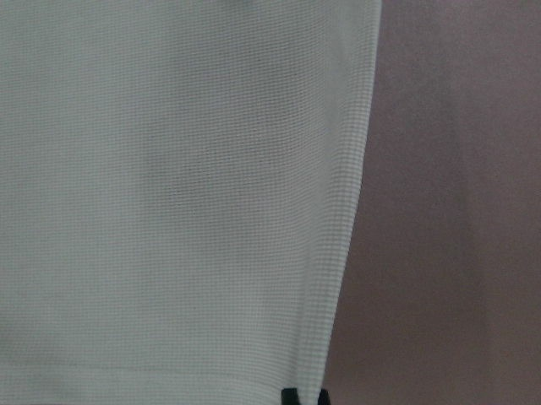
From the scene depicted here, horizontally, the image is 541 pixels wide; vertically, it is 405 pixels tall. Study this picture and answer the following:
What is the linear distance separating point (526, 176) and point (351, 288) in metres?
0.103

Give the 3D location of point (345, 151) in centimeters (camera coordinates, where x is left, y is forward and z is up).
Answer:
(-3.3, 17.3, 2.2)

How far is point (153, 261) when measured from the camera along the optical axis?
218 millimetres

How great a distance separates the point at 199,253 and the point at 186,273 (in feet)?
0.043

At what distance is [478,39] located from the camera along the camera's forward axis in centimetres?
20.1

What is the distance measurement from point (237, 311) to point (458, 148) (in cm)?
14.2

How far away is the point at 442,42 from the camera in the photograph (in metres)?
0.203

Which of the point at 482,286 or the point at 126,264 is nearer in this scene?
the point at 482,286

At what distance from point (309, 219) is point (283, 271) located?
30mm

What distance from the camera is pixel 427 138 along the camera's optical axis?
20.1cm

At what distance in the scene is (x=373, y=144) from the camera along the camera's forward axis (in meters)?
0.205

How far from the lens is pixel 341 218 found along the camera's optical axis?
0.164 meters

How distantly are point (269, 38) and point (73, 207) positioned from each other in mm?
149

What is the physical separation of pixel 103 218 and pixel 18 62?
114mm

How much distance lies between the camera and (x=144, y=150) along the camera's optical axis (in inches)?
8.83

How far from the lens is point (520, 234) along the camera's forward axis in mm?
191

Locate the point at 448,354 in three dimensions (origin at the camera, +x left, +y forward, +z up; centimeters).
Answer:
(-8.7, 19.2, -7.6)

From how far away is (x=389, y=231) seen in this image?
201 mm

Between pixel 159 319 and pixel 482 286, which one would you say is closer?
pixel 482 286

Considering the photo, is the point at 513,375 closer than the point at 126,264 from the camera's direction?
Yes

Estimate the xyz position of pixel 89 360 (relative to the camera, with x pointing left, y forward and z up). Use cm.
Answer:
(10.3, 22.0, -9.0)
